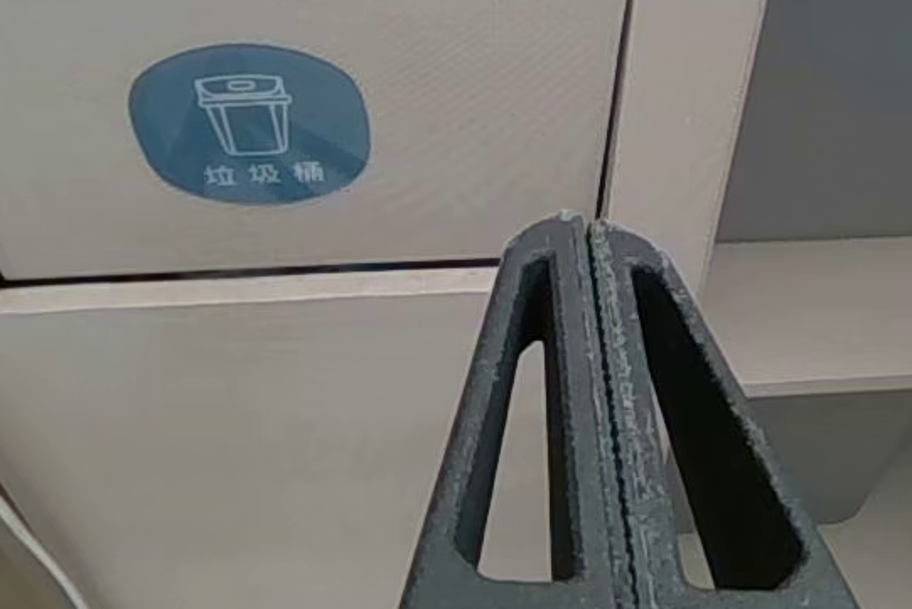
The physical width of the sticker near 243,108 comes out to 99 mm.
